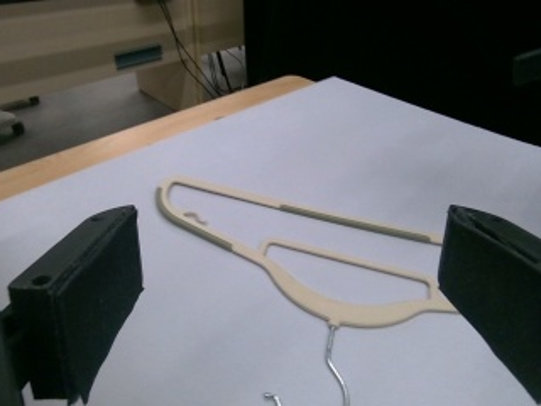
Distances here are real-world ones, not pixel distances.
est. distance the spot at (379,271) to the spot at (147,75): 197.6 cm
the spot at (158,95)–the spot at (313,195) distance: 182.4 cm
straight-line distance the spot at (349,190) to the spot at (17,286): 38.6 cm
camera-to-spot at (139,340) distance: 26.1 cm
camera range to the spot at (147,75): 197.9 cm
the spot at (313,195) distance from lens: 40.9 cm
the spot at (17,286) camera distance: 5.8 cm
